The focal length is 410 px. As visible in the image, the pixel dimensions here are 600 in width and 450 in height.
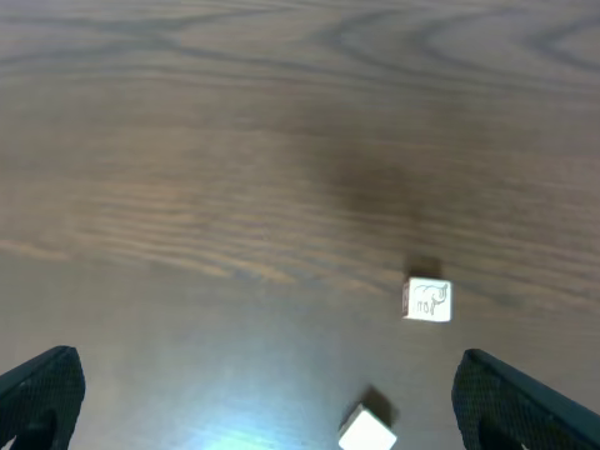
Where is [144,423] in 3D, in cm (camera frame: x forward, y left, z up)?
(33.3, 13.3, -16.9)

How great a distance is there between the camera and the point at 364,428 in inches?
11.69

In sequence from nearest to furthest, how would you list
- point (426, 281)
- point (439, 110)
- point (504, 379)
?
point (504, 379) → point (426, 281) → point (439, 110)

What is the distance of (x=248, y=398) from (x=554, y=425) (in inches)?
11.86

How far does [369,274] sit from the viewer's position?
1.162 ft

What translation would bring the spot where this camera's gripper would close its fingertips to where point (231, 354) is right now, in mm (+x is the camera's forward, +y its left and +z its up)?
(249, 49, -77)

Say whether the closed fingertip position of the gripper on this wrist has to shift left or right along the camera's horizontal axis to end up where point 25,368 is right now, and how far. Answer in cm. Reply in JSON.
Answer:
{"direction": "left", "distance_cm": 4.4}

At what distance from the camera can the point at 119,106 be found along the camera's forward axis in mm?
412

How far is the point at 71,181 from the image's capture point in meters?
0.394

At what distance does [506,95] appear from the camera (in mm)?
387

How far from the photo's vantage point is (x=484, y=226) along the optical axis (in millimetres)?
359

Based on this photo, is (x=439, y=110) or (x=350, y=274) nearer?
(x=350, y=274)

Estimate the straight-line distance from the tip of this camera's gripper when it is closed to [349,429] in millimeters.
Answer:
237

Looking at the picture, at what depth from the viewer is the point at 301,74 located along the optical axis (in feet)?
1.336

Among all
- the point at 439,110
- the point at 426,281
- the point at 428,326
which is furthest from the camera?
the point at 439,110

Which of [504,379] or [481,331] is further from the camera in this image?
[481,331]

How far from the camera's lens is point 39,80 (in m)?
0.428

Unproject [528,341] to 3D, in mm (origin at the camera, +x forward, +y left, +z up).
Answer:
(334, -178, -92)

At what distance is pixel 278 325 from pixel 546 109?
1.009 ft

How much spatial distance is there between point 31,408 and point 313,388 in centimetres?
28.6

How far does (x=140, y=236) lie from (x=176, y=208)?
0.144 ft

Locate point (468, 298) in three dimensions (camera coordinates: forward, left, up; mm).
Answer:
(345, -137, -60)

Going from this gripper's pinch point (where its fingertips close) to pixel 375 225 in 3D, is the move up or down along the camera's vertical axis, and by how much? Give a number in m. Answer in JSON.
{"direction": "up", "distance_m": 0.033}

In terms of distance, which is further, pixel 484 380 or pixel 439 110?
pixel 439 110

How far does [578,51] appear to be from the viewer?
0.394m

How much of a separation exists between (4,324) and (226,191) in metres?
0.248

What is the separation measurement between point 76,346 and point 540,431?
38.0cm
